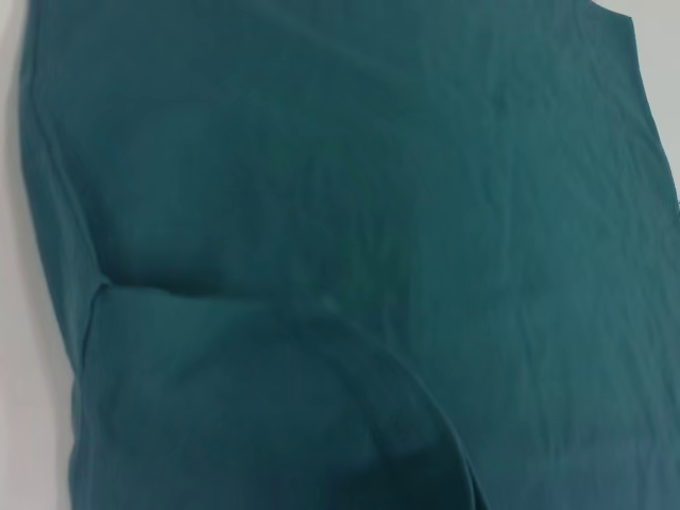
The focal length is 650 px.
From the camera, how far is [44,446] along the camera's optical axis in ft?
0.624

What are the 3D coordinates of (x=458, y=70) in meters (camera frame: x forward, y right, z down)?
(0.417, 0.080, -0.121)

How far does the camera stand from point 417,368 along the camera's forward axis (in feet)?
0.961

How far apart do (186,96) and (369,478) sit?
0.172 meters

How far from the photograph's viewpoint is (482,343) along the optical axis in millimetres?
328

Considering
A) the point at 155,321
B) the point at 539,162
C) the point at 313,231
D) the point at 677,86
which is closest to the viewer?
the point at 155,321

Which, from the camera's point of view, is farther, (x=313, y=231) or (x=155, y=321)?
(x=313, y=231)

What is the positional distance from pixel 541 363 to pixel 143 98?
0.241m

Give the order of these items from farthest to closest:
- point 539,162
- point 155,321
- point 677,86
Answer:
1. point 677,86
2. point 539,162
3. point 155,321

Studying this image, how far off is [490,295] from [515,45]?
0.226 metres

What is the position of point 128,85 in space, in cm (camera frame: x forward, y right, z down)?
(25.5, -8.0, -6.8)

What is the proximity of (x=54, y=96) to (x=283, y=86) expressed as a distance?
111mm

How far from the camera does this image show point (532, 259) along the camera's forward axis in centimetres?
38.6

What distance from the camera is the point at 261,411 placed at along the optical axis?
0.236 meters

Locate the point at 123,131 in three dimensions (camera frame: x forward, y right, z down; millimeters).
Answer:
(246, -79, -48)

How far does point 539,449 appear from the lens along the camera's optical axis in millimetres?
323

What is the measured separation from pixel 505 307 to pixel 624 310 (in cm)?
12.5

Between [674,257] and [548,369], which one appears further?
[674,257]

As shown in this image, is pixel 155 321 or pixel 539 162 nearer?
pixel 155 321

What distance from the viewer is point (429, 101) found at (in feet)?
1.259

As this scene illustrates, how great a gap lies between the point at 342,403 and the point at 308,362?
2.2cm

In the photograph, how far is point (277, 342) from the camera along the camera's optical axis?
25.1cm

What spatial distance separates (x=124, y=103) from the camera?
251mm
